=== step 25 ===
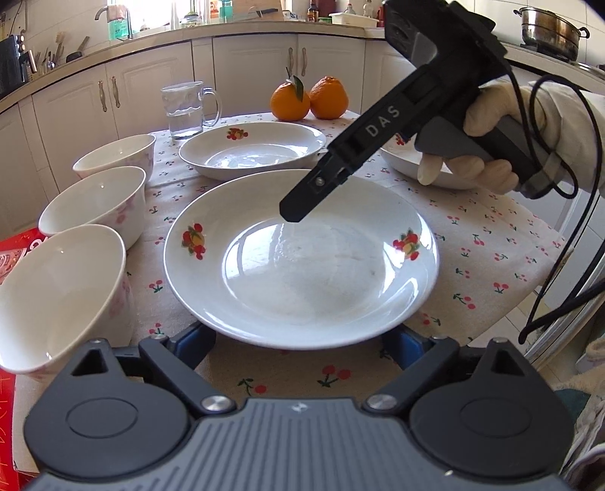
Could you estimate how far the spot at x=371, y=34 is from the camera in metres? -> 0.991 m
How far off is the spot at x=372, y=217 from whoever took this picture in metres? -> 0.219 m
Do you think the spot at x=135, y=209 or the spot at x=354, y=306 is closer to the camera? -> the spot at x=354, y=306
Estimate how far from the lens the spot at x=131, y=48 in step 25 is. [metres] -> 0.716 m
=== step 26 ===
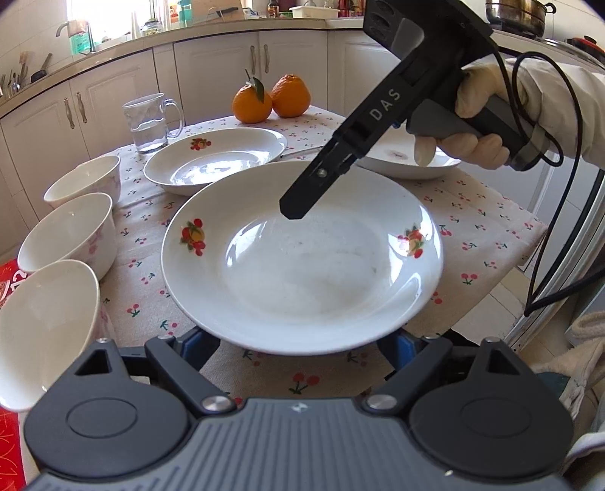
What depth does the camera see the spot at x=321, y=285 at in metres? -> 0.172 m
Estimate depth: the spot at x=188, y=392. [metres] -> 0.063 m
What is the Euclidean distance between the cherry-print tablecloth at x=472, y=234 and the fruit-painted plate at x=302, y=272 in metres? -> 0.181 m
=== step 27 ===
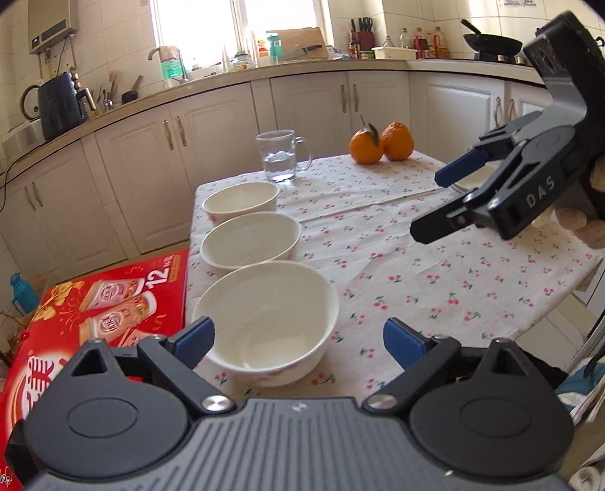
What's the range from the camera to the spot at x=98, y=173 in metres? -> 1.026 m
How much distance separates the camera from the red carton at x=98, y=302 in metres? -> 0.349 m
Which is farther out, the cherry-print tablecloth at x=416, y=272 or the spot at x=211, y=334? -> the cherry-print tablecloth at x=416, y=272
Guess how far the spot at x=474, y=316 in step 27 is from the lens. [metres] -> 0.224 m
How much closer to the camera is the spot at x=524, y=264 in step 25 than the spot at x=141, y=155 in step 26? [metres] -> 0.226 m
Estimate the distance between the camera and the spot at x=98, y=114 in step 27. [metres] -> 1.055 m
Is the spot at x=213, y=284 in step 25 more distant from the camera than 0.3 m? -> no
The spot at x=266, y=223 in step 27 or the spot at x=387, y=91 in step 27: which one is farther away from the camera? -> the spot at x=387, y=91 in step 27
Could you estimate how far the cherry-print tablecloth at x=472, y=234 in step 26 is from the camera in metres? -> 0.239 m
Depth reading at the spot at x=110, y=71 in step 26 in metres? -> 0.745 m
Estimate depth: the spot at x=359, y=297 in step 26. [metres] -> 0.164 m
